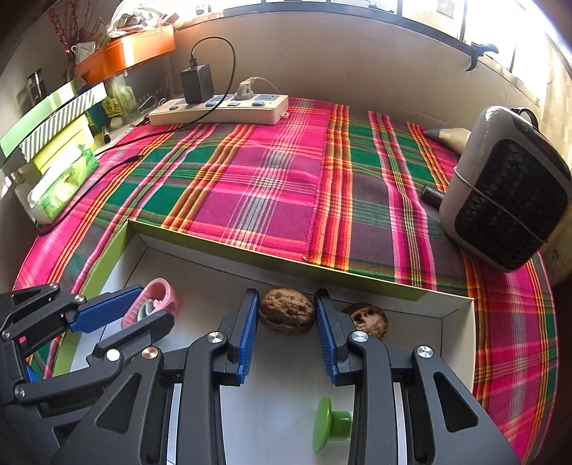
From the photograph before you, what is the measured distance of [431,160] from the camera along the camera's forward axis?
244 millimetres

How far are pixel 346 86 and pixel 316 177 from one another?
1.003 feet

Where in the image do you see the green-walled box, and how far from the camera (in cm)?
(228,250), 11.9 cm

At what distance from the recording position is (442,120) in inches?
12.58

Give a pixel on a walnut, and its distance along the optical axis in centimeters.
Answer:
[287, 317], 10.2 centimeters

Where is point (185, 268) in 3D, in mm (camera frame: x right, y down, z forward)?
(-70, 21, 145)

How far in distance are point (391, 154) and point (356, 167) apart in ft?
0.24

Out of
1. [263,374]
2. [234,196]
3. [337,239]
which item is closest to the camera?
[263,374]

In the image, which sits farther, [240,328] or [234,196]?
[234,196]

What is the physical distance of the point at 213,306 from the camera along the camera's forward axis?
13.0 cm

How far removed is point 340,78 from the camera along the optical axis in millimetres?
345

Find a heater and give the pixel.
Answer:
(508,190)

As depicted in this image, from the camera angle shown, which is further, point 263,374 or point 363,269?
point 363,269

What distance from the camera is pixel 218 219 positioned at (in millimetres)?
174

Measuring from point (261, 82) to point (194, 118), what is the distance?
202 mm

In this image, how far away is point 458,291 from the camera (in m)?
0.13

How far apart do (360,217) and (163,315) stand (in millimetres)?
161

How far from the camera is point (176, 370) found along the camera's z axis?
62 mm

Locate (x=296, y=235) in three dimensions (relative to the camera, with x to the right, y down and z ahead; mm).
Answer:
(9, -3, 165)

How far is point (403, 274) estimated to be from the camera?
0.14 metres
